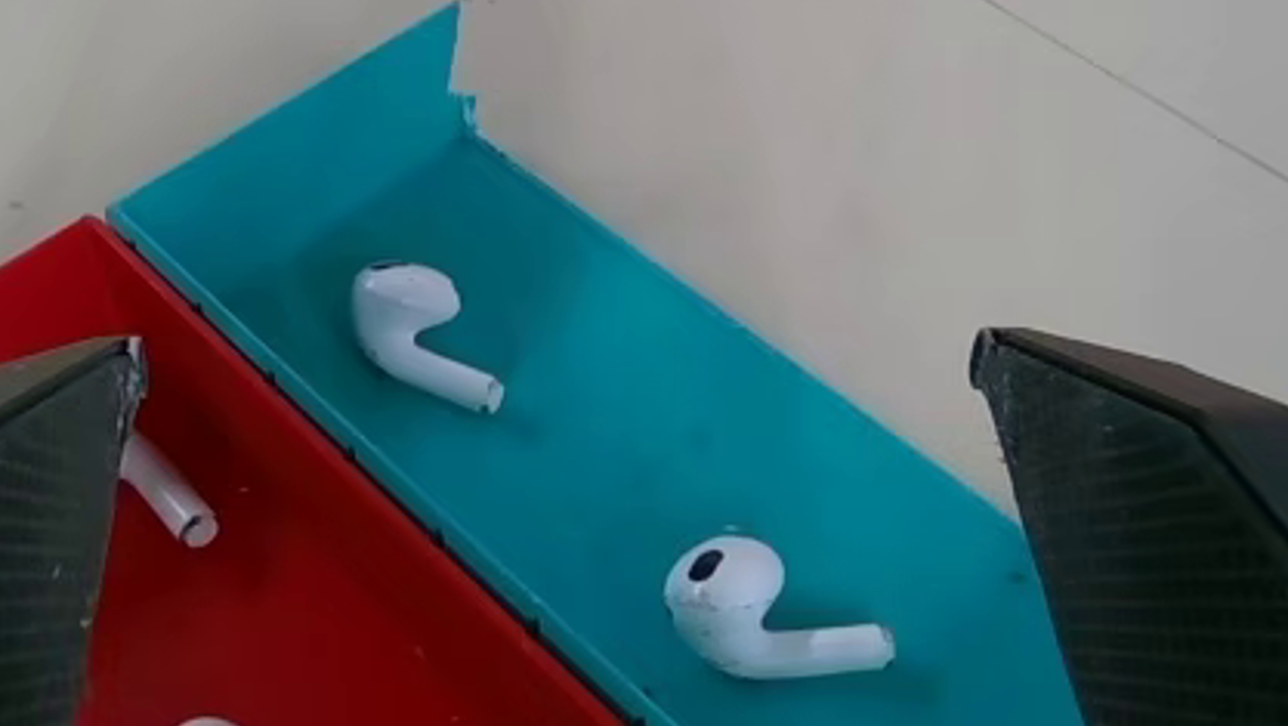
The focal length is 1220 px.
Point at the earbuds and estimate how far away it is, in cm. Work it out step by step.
Position in the image: (739, 603)
Endpoints: (676, 561), (841, 676)
Span in the image = sqrt((841 - 676)**2 + (676 - 561)**2) = 201 px
Physical span ~ 2.7 cm
Depth = focal length * physical span / span in the image = 1220 * 2.7 / 201 = 16.4 cm
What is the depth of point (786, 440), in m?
0.20
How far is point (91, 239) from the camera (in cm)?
18.6
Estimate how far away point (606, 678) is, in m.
0.14
